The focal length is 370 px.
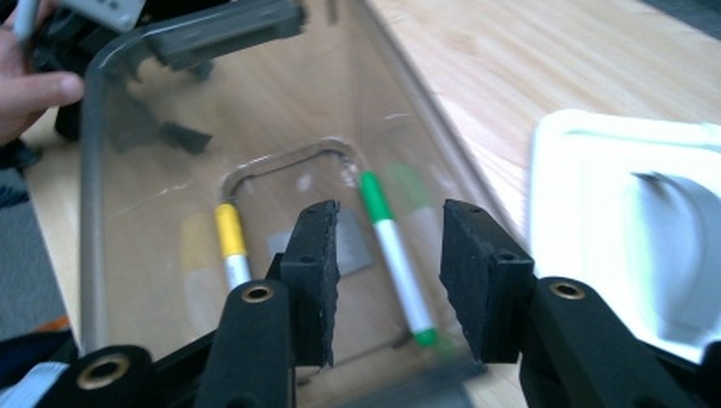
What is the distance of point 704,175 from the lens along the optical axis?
0.915ft

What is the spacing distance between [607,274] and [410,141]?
6.65 inches

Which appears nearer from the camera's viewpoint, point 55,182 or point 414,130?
point 414,130

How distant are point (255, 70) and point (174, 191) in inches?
5.93

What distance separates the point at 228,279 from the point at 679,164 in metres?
0.353

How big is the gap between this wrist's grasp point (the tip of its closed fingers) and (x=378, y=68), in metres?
0.125

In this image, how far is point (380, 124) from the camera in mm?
246

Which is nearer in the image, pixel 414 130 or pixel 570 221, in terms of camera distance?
pixel 414 130

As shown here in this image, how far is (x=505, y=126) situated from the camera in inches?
12.68

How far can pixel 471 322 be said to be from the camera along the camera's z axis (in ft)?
0.259

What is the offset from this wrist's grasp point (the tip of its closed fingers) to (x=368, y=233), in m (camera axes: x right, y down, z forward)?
(-0.003, 0.016, 0.170)

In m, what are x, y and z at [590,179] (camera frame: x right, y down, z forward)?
(0.178, -0.019, 0.284)

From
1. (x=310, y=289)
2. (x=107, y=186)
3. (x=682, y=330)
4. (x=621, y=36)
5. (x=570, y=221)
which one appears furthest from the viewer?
(x=621, y=36)

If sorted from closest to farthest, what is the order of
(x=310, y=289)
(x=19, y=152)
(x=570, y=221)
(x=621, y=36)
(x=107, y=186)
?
(x=310, y=289) → (x=107, y=186) → (x=570, y=221) → (x=19, y=152) → (x=621, y=36)

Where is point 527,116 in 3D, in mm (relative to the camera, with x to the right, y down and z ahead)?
(149, -78, 326)

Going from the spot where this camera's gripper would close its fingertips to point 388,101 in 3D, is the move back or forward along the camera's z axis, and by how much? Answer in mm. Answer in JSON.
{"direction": "forward", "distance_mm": 96}

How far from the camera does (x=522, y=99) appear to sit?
1.099 feet

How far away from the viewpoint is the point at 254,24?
0.233m

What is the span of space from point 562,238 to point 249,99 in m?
0.299

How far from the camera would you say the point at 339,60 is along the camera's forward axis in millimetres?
257

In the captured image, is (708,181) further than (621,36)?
No

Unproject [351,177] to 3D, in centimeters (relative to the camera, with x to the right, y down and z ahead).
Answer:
(-0.7, -2.2, 30.7)

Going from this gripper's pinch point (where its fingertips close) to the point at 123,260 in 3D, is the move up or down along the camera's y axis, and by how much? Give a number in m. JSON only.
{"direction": "down", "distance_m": 0.020}

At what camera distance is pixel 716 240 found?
0.212m

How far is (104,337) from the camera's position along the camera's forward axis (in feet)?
0.417

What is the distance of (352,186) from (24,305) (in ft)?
3.629

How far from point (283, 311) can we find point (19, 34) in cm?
30.8
